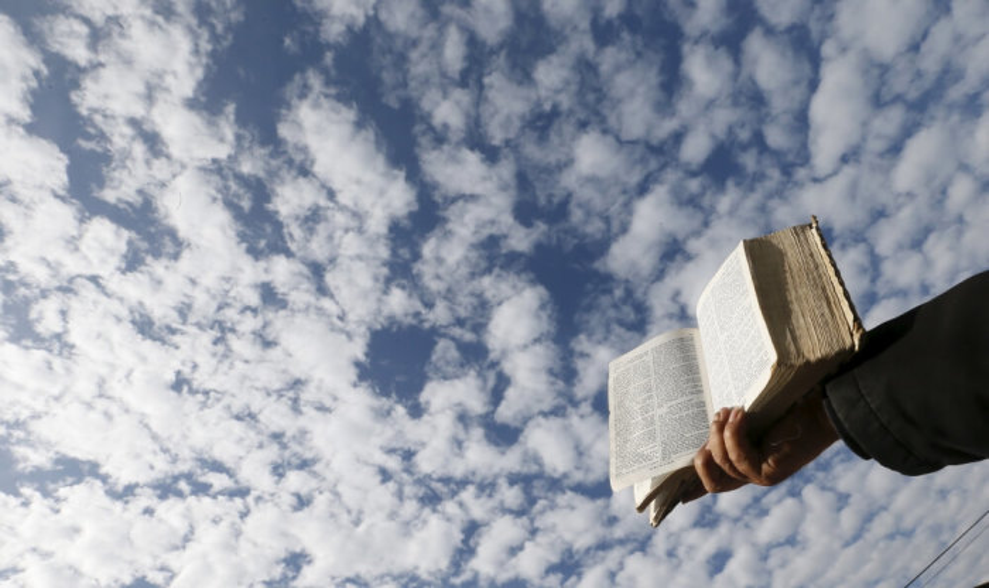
What distance is the open book @ column 729, row 362 from the camera at?
A) 18.9 cm
B) 31.1 cm
C) 84.2 cm
D) 51.1 cm
D
